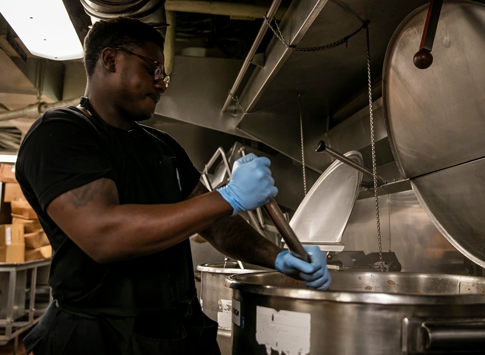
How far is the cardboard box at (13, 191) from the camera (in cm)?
446.3
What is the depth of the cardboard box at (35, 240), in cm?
443.8
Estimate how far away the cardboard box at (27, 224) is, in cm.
446.9
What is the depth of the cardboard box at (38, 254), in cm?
448.4
